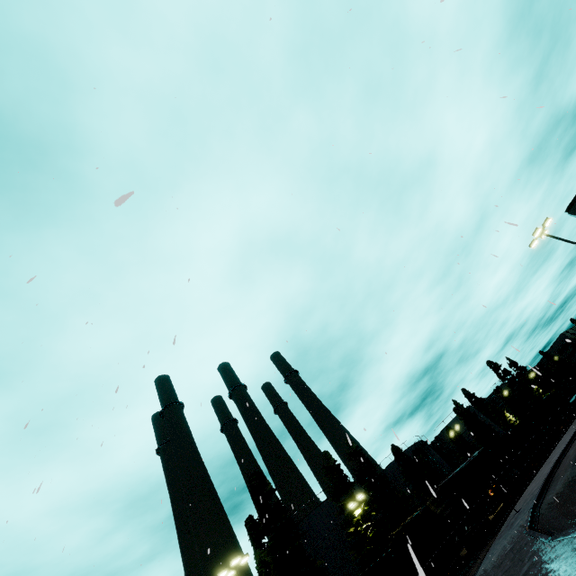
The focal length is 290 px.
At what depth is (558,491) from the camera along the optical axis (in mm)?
18906

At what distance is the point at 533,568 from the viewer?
429 inches

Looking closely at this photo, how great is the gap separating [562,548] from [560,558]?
2.21 feet

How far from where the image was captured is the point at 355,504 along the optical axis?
111 ft

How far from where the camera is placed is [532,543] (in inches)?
534

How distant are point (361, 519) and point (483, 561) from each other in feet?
48.0

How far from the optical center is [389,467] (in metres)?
50.9

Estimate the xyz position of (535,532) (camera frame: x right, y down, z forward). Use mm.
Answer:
(12405, 12269, 14461)

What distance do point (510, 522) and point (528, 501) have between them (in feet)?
7.20

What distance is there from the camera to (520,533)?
679 inches

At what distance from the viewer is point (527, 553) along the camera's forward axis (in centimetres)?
1297

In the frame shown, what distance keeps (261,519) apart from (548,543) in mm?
31000

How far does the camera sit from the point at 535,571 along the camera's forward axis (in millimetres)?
10453

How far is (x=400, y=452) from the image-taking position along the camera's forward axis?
47.5m

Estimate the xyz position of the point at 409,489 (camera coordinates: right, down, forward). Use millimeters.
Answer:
(20351, 33569, 48062)

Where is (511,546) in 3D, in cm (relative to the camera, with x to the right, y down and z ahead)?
(1287, 1489, 1658)
